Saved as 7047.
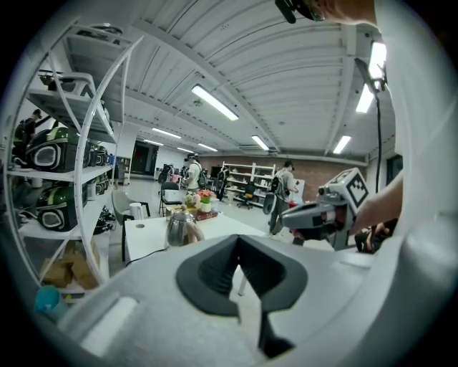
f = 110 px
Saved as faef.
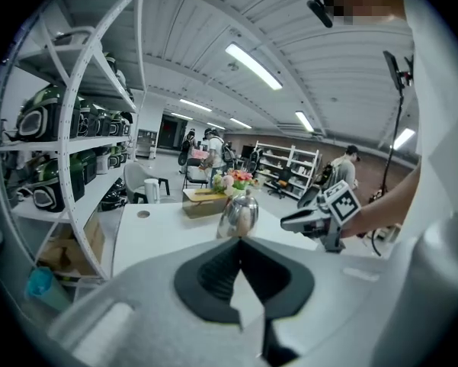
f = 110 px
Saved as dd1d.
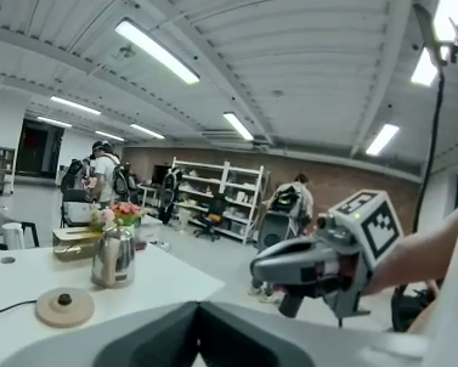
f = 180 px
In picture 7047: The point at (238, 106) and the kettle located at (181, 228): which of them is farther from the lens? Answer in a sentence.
That would be the point at (238, 106).

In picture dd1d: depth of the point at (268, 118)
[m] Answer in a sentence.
I'd estimate 3.92 meters.

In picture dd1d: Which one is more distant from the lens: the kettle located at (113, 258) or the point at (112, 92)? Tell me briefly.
Probably the point at (112, 92).

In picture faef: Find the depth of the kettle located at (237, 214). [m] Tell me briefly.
Estimated at 0.38 meters.

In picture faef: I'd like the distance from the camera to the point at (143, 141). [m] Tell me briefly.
Roughly 4.29 meters from the viewpoint.

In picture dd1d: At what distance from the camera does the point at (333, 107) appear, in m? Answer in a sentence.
The point at (333, 107) sits about 2.91 meters away.

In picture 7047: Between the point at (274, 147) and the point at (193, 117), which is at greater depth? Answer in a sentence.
It's the point at (274, 147).

